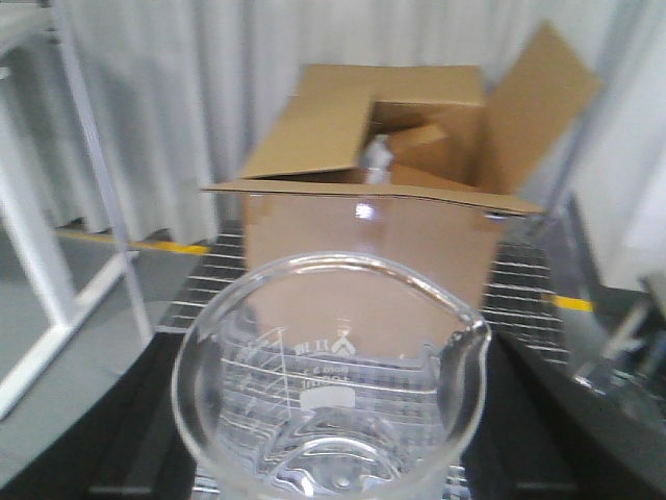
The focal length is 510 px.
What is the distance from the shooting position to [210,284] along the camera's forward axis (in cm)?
138.0

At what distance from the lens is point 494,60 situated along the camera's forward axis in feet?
4.484

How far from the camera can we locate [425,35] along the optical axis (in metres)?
1.367

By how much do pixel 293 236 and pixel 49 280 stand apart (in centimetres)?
80.2

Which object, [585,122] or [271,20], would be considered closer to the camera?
[585,122]

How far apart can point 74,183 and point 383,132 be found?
1125 mm

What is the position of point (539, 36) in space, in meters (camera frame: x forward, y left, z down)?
(1.103, -0.438, -0.417)

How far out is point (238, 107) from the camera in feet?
4.968

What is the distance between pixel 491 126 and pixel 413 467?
1119 millimetres

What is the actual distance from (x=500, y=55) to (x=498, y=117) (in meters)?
0.333

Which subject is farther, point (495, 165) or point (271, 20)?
point (271, 20)

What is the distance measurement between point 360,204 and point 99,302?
42.15 inches

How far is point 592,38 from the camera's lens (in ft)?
3.999

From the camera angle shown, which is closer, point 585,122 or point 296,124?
point 296,124

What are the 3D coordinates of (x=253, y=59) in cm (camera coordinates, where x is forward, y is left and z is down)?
(147.9, 22.9, -49.6)

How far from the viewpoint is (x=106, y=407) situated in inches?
3.44

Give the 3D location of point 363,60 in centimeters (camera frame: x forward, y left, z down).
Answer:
(143.4, -8.5, -47.9)

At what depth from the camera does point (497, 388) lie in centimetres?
9.4

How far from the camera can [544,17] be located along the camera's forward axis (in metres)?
1.228

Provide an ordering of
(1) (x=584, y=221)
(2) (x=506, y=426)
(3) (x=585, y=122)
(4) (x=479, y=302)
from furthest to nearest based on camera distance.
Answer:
(1) (x=584, y=221), (3) (x=585, y=122), (4) (x=479, y=302), (2) (x=506, y=426)

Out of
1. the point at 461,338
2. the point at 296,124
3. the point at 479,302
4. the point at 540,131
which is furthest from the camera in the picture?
the point at 296,124

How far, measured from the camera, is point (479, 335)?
0.110 metres

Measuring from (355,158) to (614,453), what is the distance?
2.803 feet
